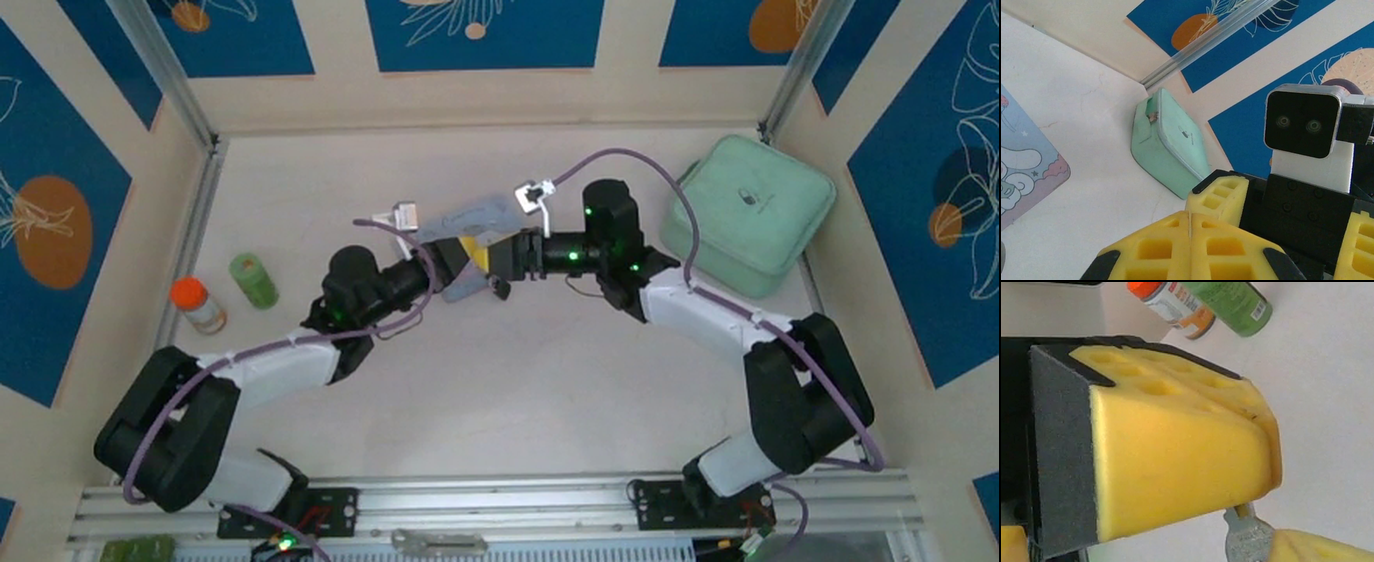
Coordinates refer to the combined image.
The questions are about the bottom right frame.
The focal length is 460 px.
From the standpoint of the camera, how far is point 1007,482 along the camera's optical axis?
14.6 centimetres

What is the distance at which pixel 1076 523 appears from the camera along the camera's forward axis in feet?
0.355

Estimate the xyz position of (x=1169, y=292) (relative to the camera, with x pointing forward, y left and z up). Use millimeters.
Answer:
(530, 22, 152)

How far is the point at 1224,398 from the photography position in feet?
0.356

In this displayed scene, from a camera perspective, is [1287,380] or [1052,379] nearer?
[1052,379]

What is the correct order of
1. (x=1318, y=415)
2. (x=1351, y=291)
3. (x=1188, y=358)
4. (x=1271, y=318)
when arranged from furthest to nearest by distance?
1. (x=1271, y=318)
2. (x=1351, y=291)
3. (x=1318, y=415)
4. (x=1188, y=358)

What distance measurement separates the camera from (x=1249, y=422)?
9.6 centimetres

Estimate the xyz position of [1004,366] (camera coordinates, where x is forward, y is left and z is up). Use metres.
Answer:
(0.135, 0.056, 0.017)

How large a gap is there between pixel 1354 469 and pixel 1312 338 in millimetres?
147

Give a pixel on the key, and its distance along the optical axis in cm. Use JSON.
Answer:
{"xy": [1247, 557], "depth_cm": 10.8}

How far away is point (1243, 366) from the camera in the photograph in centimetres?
49.3

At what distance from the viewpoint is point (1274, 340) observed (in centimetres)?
47.6

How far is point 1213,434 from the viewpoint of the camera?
0.309 feet

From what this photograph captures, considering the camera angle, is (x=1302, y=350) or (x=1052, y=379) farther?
(x=1302, y=350)

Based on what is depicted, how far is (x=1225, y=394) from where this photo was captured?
11.1 cm

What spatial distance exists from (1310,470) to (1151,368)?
0.908 ft

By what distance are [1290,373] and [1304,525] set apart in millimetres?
149

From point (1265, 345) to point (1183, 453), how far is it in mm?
404
